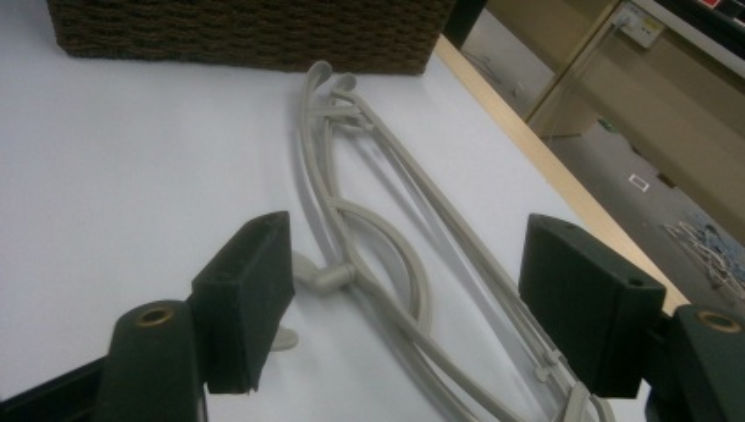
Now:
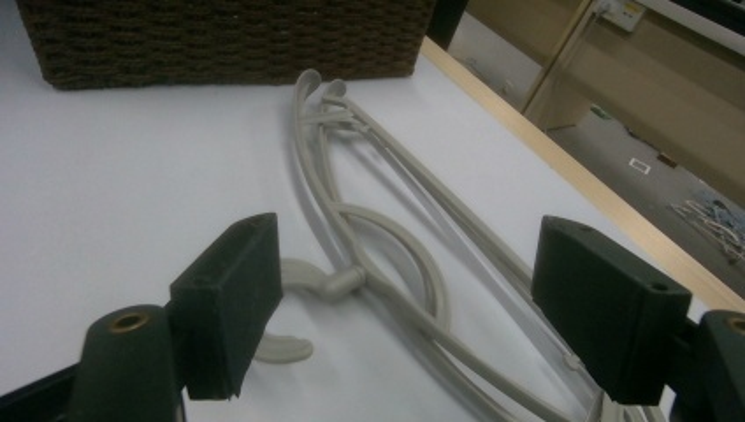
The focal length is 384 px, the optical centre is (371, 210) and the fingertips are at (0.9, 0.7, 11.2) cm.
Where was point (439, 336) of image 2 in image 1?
[418, 338]
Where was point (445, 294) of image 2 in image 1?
[429, 298]
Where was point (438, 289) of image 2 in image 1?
[423, 292]
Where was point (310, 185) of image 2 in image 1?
[310, 177]
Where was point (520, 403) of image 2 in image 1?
[487, 408]
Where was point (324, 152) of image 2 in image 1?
[327, 145]
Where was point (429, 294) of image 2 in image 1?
[414, 297]
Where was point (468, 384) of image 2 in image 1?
[441, 387]
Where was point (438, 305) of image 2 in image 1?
[421, 308]
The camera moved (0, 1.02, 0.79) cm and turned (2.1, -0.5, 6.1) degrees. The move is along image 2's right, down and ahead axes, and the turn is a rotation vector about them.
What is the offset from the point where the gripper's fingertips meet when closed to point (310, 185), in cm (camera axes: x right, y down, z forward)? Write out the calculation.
Match in image 1: (310, 177)
Lens distortion: small
With the camera's turn undone = (310, 177) rotated by (-2.1, 0.5, -6.1) degrees = (311, 198)
Disparity in y = 198 − 185 = 13 px
Pixels from centre = 198 − 210 = -12 px
Depth = (focal length × move down − pixels from centre × move ahead) ÷ disparity = (384 × 1.02 − (-12) × 0.79) ÷ 13 = (391.68 − (-9.48)) ÷ 13 = 401.16 ÷ 13 = 30.9 cm
Right of the camera = (x − centre x) × depth ÷ focal length = (310 − 371) × 30.9 ÷ 384 = -4.9 cm
Down from the camera = (y − centre y) × depth ÷ focal length = (185 − 210) × 30.9 ÷ 384 = -2.0 cm
Offset = (right, down, depth) − fingertips = (-4.9, -2.0, 30.9) − (0.9, 0.7, 11.2) = (-5.8, -2.7, 19.7) cm
Between the fingers? no
